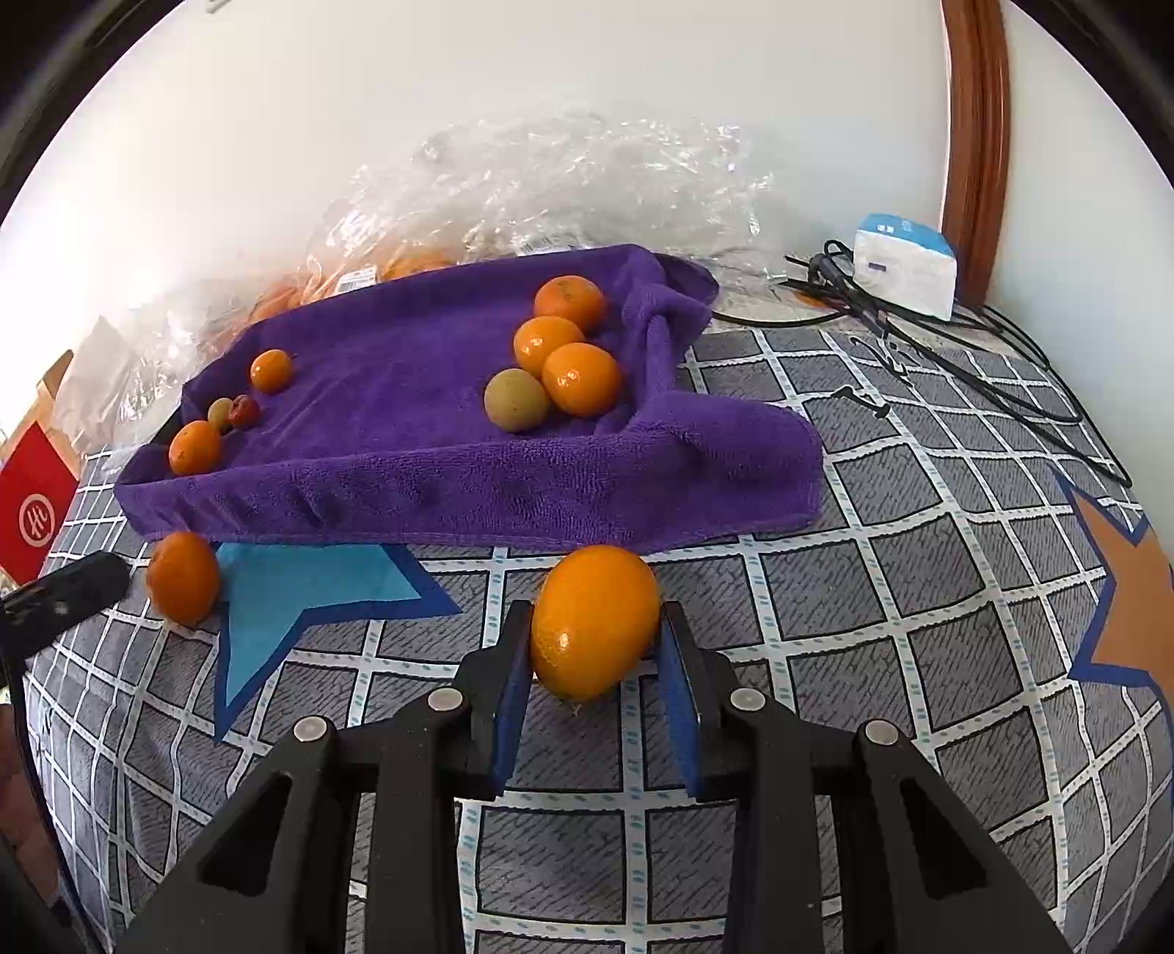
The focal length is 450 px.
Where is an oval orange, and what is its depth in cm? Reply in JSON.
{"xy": [540, 336], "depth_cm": 20.1}
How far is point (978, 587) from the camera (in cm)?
11.1
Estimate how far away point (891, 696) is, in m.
0.10
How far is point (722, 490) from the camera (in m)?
0.14
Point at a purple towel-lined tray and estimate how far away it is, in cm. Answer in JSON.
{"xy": [405, 385], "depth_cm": 23.1}
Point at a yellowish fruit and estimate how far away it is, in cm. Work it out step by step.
Location: (596, 607)
Opposite edges: (534, 605), (651, 641)
Size in the image = sqrt((651 - 534)**2 + (641 - 605)**2) = 122 px
Real size ~ 2.9 cm
Depth = focal length * real size / size in the image = 450 * 2.9 / 122 = 10.7 cm
